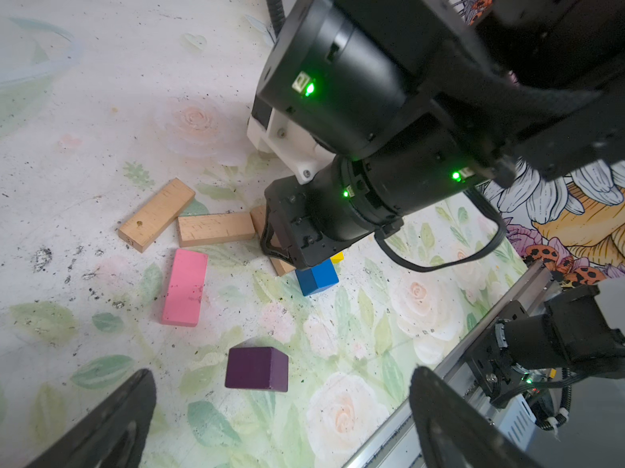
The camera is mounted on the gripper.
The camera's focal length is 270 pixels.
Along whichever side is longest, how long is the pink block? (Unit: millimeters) 61 mm
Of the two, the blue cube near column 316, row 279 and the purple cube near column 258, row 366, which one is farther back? the blue cube
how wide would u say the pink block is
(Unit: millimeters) 28 mm
